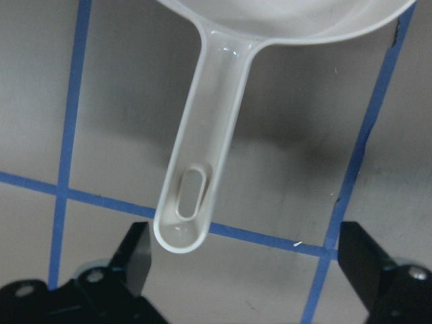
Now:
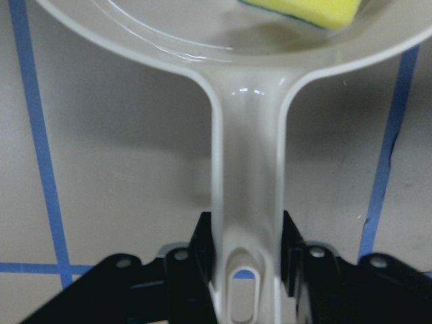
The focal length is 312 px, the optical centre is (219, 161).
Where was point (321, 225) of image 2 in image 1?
[297, 194]
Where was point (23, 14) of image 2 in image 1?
out of view
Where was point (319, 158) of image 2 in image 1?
[305, 133]
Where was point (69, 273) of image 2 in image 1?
[65, 197]
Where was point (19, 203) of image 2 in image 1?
[41, 121]
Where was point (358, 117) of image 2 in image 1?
[342, 103]
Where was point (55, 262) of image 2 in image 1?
[55, 183]
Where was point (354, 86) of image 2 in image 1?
[343, 76]
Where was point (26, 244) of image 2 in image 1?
[35, 160]
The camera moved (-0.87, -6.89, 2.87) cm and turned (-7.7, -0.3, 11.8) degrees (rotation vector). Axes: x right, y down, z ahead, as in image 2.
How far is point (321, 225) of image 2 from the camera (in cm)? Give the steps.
In image 1: (297, 194)
Lens distortion: small
Corrected for the turn = (297, 194) rotated by (7.7, 0.3, -11.8) degrees = (299, 135)
Shift in y = 135 − 225 = -90 px
Pixels from centre = 135 − 161 = -26 px
Depth = (focal length × move down − pixels from centre × move ahead) / shift = (312 × (-6.89) − (-26) × 2.87) / (-90) = (-2149.68 − (-74.62)) / (-90) = -2075.06 / (-90) = 23.1 cm
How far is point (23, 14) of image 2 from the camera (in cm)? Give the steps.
In image 1: out of view, so can't triangulate
Estimated depth ≈ 19.4 cm
